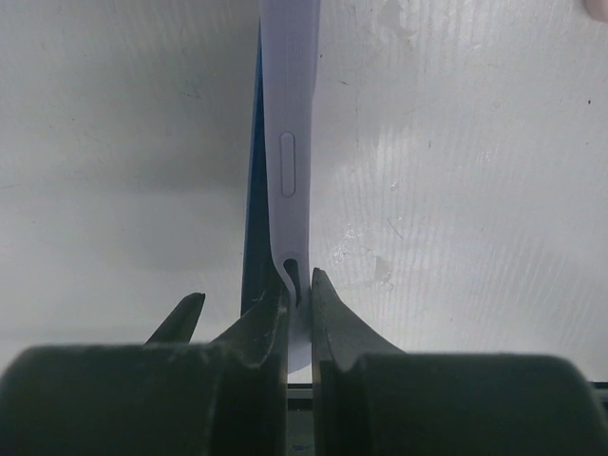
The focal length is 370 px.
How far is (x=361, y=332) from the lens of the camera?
0.084 metres

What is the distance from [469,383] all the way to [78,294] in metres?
0.277

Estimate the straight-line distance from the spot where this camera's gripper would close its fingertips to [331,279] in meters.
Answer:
0.079

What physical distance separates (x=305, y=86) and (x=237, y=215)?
0.387ft

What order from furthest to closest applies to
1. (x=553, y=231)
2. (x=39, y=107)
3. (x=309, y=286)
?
(x=553, y=231)
(x=39, y=107)
(x=309, y=286)

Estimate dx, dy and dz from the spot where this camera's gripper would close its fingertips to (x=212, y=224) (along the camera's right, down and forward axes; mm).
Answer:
(-50, -22, 57)

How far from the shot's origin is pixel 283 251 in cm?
11.5

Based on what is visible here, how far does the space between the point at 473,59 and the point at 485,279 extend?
4.96 inches

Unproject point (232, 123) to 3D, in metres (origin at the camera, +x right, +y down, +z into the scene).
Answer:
(-0.034, -0.050, 0.171)

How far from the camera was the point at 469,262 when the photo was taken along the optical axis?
0.211 m

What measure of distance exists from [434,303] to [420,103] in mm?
128

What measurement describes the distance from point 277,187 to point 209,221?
0.364ft

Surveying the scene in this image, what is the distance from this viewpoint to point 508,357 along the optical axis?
33mm

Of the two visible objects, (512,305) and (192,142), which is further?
(512,305)

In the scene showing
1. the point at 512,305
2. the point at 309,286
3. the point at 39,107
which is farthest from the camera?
the point at 512,305

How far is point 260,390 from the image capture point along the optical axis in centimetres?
4.7

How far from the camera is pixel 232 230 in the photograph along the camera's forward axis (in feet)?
0.682

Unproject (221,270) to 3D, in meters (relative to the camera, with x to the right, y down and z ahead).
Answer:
(-0.051, 0.023, 0.227)

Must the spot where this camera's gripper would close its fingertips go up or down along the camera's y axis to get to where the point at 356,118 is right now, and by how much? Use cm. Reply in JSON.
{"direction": "up", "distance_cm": 6.9}

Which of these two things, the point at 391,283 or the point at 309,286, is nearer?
the point at 309,286

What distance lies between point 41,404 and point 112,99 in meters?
0.171

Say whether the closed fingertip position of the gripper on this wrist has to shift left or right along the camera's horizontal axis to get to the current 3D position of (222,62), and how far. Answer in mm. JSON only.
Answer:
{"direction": "left", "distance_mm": 33}

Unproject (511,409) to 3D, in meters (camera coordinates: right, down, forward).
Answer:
(0.017, 0.015, 0.030)

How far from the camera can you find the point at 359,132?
170 millimetres

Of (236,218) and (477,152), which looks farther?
(236,218)

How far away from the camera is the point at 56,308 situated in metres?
0.261

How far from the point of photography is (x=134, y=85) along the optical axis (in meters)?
0.164
